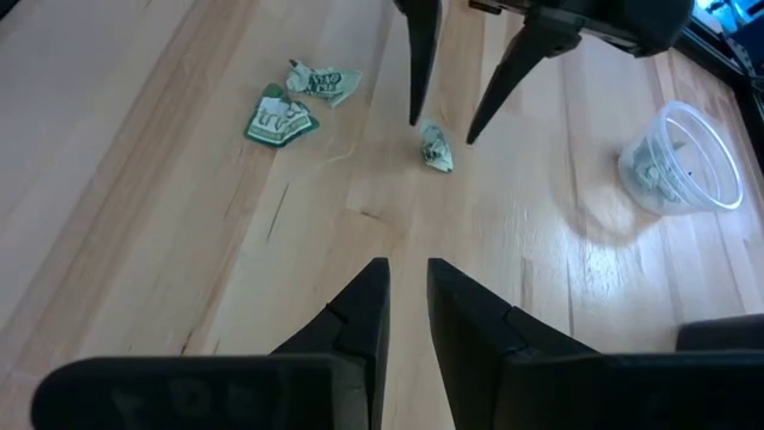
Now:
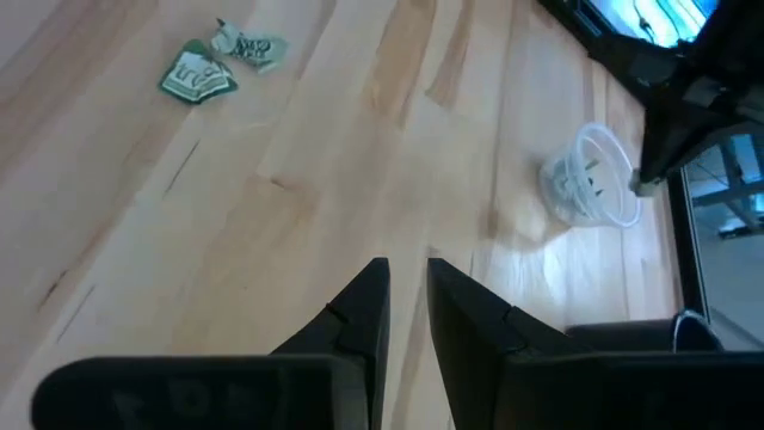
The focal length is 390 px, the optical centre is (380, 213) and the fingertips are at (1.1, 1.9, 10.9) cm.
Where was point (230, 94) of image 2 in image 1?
[312, 132]
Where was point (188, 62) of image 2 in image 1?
[268, 107]
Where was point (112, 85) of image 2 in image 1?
[204, 141]
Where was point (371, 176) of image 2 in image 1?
[453, 193]
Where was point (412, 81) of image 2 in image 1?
[475, 91]
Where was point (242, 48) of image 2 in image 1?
[315, 84]
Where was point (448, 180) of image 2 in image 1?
[526, 186]
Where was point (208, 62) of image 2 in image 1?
[287, 104]
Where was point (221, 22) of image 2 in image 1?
[294, 62]
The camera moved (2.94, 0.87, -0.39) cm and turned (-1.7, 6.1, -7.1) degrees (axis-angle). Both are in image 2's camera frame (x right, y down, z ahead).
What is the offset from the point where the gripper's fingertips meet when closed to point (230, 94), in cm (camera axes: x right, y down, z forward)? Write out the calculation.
Match in image 1: (312, 132)
Lens distortion: small
Without the rotation = (312, 132) rotated by (1.7, -6.1, 7.1) degrees = (279, 107)
Disparity in x = 279 − 230 = 49 px
Pixels from centre = 279 − 380 = -101 px
Depth = (focal length × move right − pixels from centre × move ahead) ÷ disparity = (390 × 2.94 − (-101) × (-0.39)) ÷ 49 = (1146.6 − 39.39) ÷ 49 = 1107.21 ÷ 49 = 22.6 cm
Right of the camera = (x − centre x) × depth ÷ focal length = (230 − 380) × 22.6 ÷ 390 = -8.7 cm
Down from the camera = (y − centre y) × depth ÷ focal length = (94 − 213) × 22.6 ÷ 390 = -6.9 cm
Offset = (right, down, depth) − fingertips = (-8.7, -6.9, 22.6) − (1.1, 1.9, 10.9) = (-9.8, -8.8, 11.7) cm
Would the fingertips close on that exact spot? no
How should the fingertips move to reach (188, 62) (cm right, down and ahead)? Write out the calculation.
Match in image 1: (268, 107)
Lens distortion: small
Without the rotation = (268, 107) rotated by (1.7, -6.1, 7.1) degrees = (236, 74)
Disparity in x = 236 − 188 = 48 px
Pixels from centre = 236 − 380 = -144 px
Depth = (focal length × move right − pixels from centre × move ahead) ÷ disparity = (390 × 2.94 − (-144) × (-0.39)) ÷ 48 = (1146.6 − 56.16) ÷ 48 = 1090.44 ÷ 48 = 22.7 cm
Right of the camera ≈ -11.3 cm
Down from the camera ≈ -8.9 cm
Offset = (right, down, depth) − fingertips = (-11.3, -8.9, 22.7) − (1.1, 1.9, 10.9) = (-12.4, -10.8, 11.8) cm
Would the fingertips close on that exact spot? no
